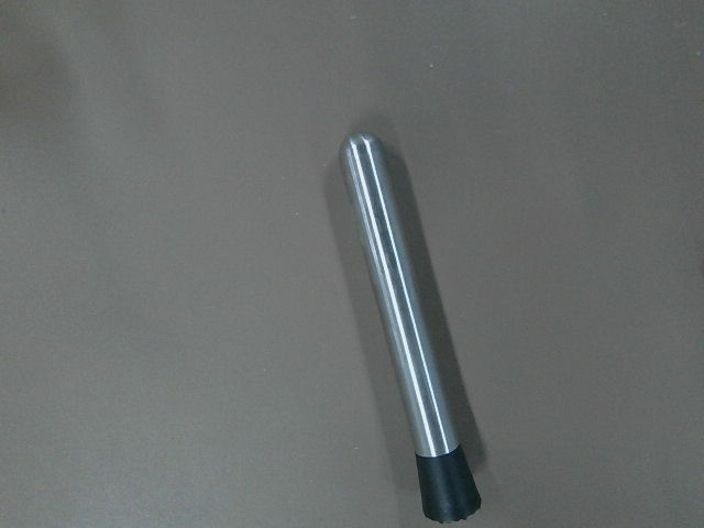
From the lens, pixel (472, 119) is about 28.4 cm away.
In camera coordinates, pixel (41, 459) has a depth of 28.0 cm.
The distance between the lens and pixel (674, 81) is 28.9 cm.
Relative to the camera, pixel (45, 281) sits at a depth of 27.5 cm.
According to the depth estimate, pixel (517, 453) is 29.6 cm from the camera.
